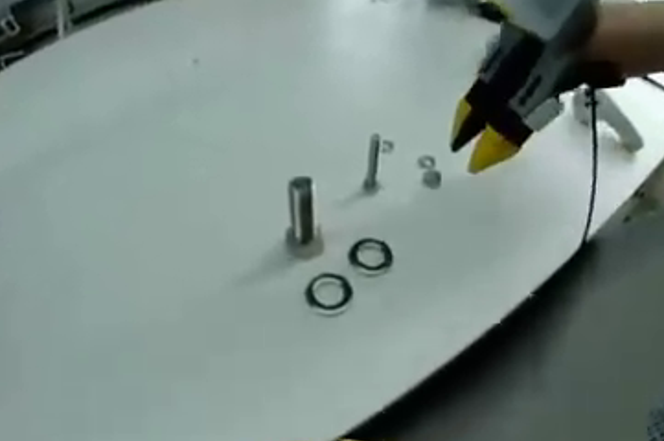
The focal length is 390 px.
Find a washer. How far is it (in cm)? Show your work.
Position in the image: (328, 309)
Opposite edges: (309, 283), (348, 303)
Apparent span = √((348 - 309)² + (303 - 283)²) = 44 px
Physical span ≈ 3.4 cm
Distance from the camera = focal length × physical span / apparent span = 390 × 3.4 / 44 = 30.1 cm
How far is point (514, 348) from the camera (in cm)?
27.0
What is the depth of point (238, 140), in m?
0.417
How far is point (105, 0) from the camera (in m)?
3.897
